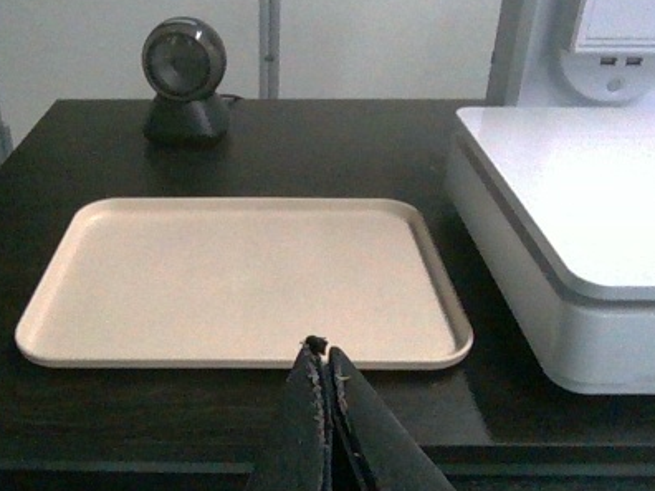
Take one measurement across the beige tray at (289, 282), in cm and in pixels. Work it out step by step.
Real size ≈ 30.3 cm
Endpoints: (40, 281), (449, 284)
Apparent size = √((449 − 40)² + (284 − 281)²) = 409 px
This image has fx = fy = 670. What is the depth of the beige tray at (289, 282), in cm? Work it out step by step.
Distance from the camera = focal length × real size / apparent size = 670 × 30.3 / 409 = 49.6 cm
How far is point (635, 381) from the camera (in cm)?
37.2
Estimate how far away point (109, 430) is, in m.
0.38
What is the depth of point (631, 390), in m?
0.38
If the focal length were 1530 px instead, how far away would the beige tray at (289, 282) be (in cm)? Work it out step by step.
Distance from the camera = focal length × real size / apparent size = 1530 × 30.3 / 409 = 113.3 cm
